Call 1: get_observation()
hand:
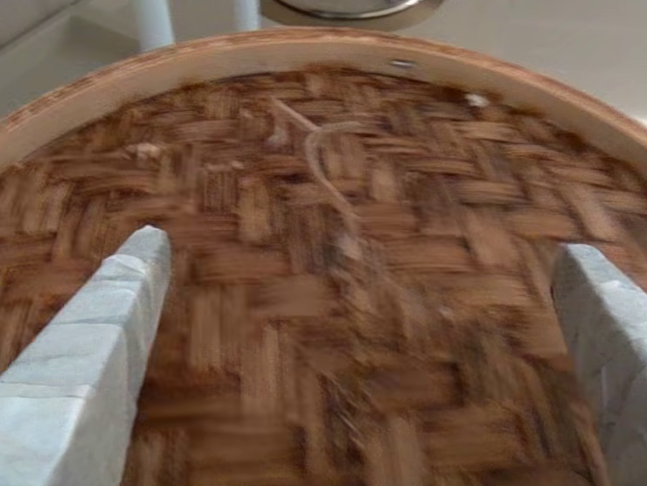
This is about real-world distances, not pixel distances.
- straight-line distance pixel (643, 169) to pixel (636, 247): 35 millimeters.
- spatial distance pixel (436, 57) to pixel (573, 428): 143 millimeters.
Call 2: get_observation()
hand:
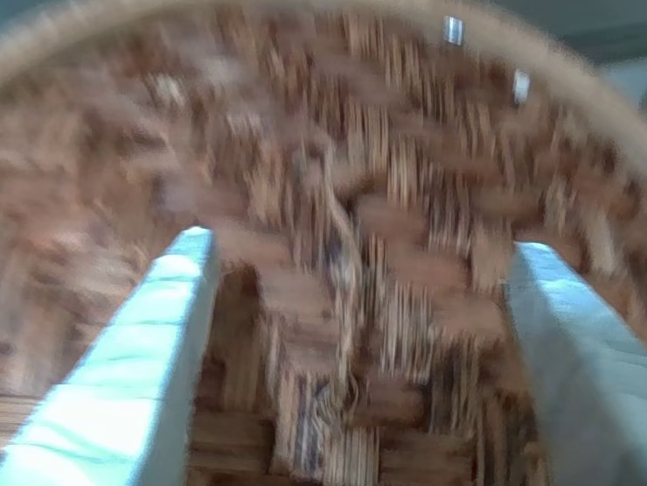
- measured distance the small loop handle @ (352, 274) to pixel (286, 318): 24 millimeters.
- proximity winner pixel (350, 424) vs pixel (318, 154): Pixel (350, 424).
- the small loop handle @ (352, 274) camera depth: 170 millimeters.
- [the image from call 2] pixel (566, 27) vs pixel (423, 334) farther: Pixel (566, 27).
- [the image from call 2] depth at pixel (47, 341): 153 millimeters.
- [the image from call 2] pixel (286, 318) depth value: 162 millimeters.
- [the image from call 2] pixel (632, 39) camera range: 411 millimeters.
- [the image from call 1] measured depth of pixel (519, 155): 194 millimeters.
